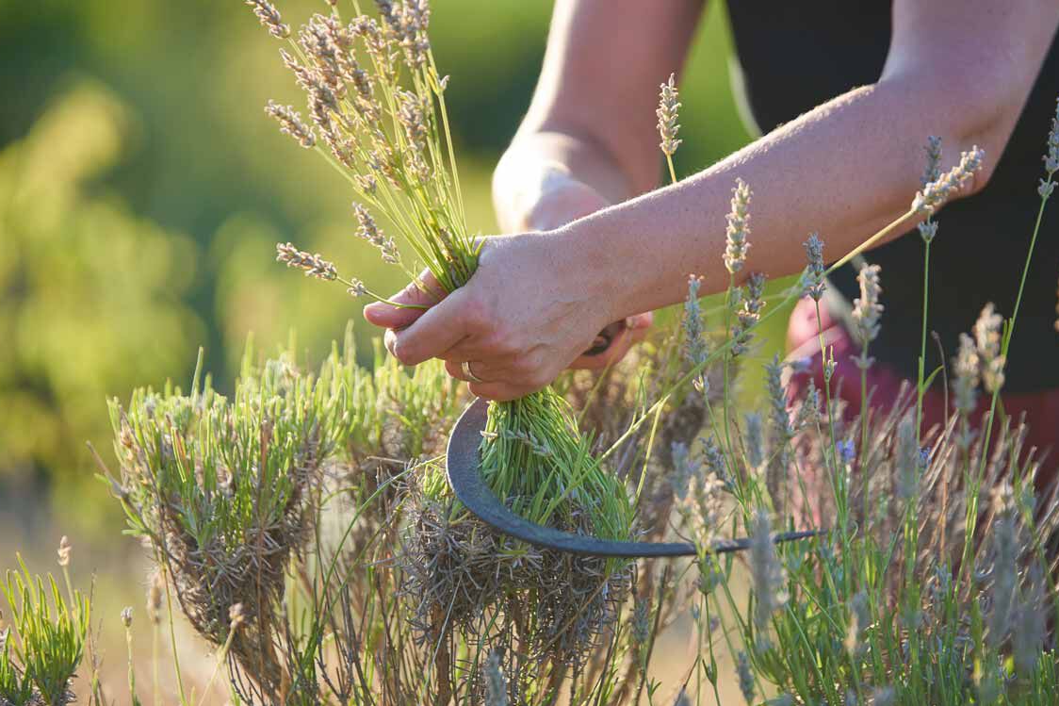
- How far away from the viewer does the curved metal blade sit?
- 85.6 centimeters
